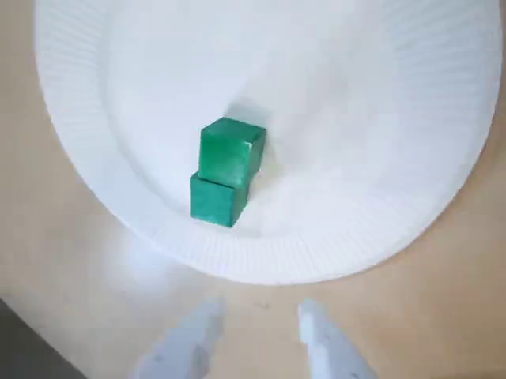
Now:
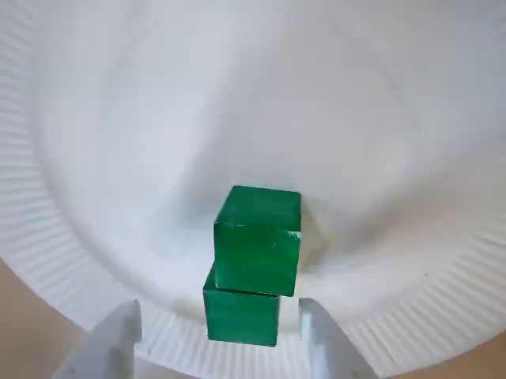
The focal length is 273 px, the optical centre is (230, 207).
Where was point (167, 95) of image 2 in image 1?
[169, 61]
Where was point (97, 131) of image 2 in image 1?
[123, 79]
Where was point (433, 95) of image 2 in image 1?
[335, 85]
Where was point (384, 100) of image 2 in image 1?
[304, 85]
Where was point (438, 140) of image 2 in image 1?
[338, 118]
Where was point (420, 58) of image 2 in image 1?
[327, 58]
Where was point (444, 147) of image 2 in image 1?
[342, 123]
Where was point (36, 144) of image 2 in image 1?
[83, 81]
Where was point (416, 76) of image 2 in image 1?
[324, 70]
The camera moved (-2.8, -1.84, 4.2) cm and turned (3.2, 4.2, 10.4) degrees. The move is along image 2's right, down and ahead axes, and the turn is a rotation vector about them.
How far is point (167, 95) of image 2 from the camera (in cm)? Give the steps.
Same point in image 1: (169, 61)
Lens distortion: small
With the camera's turn undone = (169, 61) rotated by (-3.2, -4.2, -10.4) degrees = (126, 92)
Parallax in x = 126 - 167 = -41 px
Pixels from centre = 126 - 230 = -104 px
Depth = (focal length * move right - pixels from centre * move ahead) / parallax = (273 * (-2.8) - (-104) * 4.2) / (-41) = (-764.4 - (-436.8)) / (-41) = -327.6 / (-41) = 8.0 cm
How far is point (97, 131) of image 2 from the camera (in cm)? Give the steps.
Same point in image 1: (123, 79)
Lens distortion: small
With the camera's turn undone = (123, 79) rotated by (-3.2, -4.2, -10.4) degrees = (81, 116)
Parallax in x = 81 - 97 = -16 px
Pixels from centre = 81 - 230 = -149 px
Depth = (focal length * move right - pixels from centre * move ahead) / parallax = (273 * (-2.8) - (-149) * 4.2) / (-16) = (-764.4 - (-625.8)) / (-16) = -138.6 / (-16) = 8.7 cm
